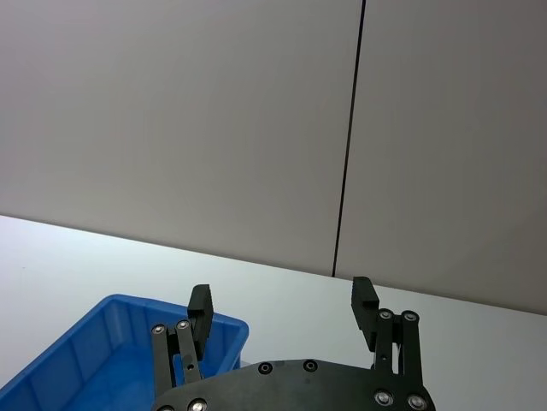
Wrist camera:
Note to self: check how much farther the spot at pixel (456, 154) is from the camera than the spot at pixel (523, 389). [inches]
It's 2.9 inches farther away.
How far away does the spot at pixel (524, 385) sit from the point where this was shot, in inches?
It's roughly 14.9 inches from the lens.
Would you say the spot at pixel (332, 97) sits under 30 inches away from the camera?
yep
